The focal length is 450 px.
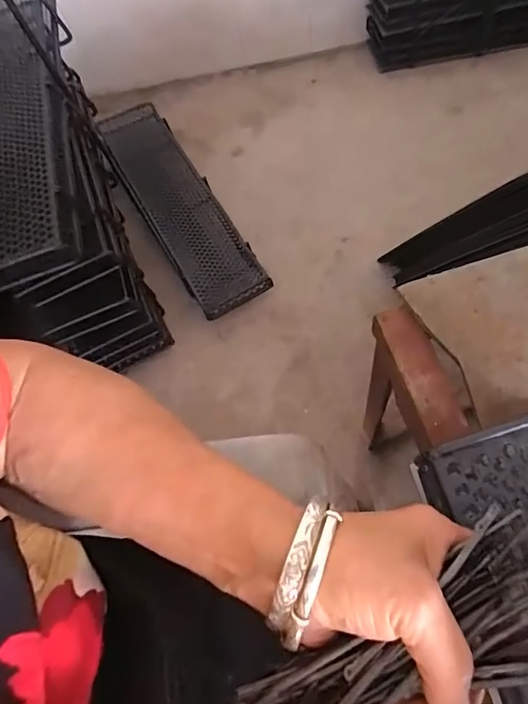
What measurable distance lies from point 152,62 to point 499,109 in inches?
40.16

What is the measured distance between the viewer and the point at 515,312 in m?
0.36

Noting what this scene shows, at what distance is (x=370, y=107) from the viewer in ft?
3.41

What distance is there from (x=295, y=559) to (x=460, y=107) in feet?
3.73

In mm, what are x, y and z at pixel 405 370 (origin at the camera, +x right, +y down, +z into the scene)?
(124, 14, 377)

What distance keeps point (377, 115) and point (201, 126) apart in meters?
0.57

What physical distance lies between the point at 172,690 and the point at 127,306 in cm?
58.4

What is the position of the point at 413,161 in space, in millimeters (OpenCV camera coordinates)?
(372, -474, 1013)

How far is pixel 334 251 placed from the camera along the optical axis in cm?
99.3

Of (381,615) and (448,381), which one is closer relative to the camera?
(381,615)

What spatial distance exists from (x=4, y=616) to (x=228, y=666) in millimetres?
113

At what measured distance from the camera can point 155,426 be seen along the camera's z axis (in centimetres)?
26.8

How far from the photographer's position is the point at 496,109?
954 mm

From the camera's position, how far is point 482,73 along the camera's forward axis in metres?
0.96

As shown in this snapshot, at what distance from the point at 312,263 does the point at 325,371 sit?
9.74 inches

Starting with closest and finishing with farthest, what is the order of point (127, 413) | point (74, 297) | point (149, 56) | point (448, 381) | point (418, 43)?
point (127, 413) → point (448, 381) → point (74, 297) → point (418, 43) → point (149, 56)

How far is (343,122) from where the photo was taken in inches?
41.29

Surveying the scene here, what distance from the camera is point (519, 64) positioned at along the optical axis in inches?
36.88

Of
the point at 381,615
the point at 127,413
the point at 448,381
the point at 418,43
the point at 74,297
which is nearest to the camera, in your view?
the point at 381,615

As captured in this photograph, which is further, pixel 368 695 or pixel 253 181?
pixel 253 181

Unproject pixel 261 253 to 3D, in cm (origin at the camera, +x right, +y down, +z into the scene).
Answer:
(0.3, -22.5, 99.9)

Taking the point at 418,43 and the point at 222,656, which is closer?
the point at 222,656

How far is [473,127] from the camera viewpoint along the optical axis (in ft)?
3.19
